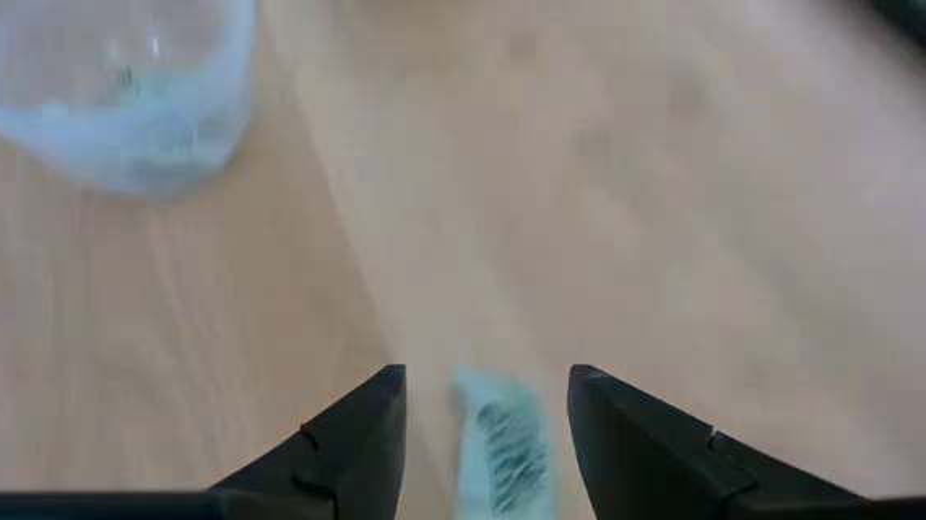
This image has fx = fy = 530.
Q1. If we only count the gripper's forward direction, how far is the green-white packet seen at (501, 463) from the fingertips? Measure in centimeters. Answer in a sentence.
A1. Depth-wise, along the approach, the green-white packet seen at (501, 463) lies in front of the fingers by 3.9 centimeters.

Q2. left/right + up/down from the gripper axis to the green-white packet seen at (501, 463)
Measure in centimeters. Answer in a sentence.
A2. In gripper coordinates, pointing the fingers straight at the green-white packet seen at (501, 463) calls for a shift of 1.0 centimeters right and 5.0 centimeters down.

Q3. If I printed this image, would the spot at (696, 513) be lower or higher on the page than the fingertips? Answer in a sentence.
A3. The spot at (696, 513) is lower in the image.

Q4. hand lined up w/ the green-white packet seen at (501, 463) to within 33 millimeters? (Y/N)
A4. N

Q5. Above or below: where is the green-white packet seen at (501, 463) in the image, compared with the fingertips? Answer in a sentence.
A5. In the image, the green-white packet seen at (501, 463) is below the fingertips.

